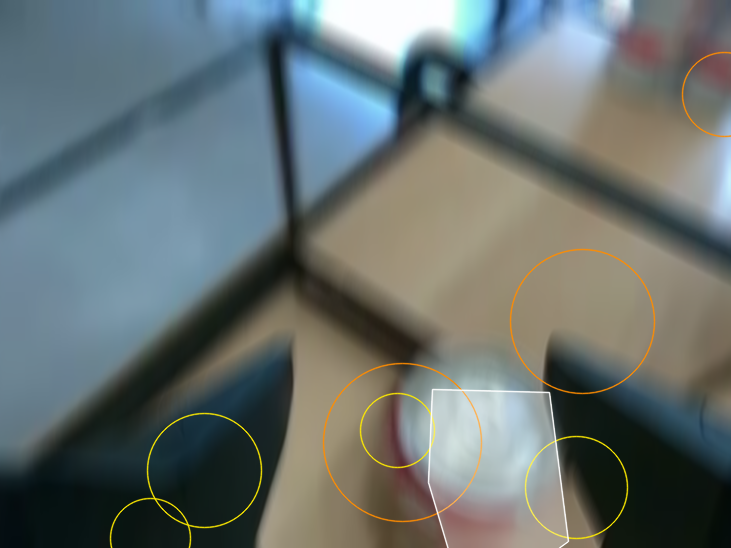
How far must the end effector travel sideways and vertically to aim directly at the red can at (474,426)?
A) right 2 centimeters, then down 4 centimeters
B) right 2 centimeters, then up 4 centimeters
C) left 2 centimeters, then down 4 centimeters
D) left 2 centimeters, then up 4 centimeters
A
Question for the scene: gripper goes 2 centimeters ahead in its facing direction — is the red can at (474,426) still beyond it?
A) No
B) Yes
B
